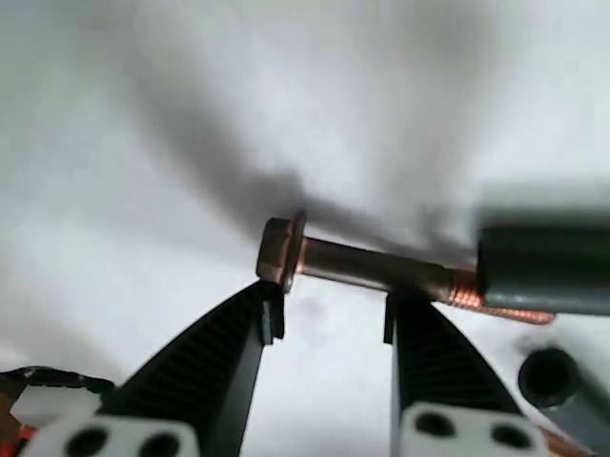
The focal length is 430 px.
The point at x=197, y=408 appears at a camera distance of 0.083 m.
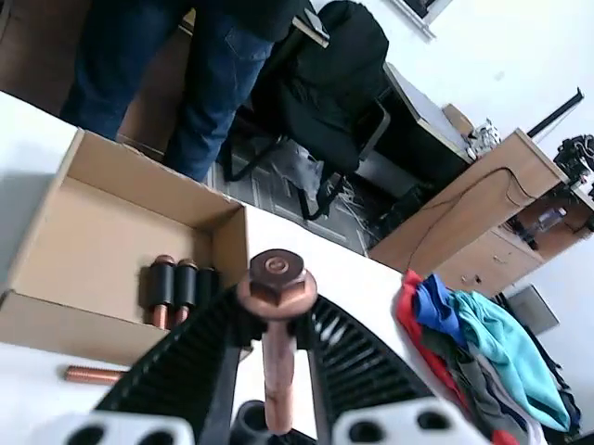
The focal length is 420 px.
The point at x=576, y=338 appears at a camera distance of 2.350 m.
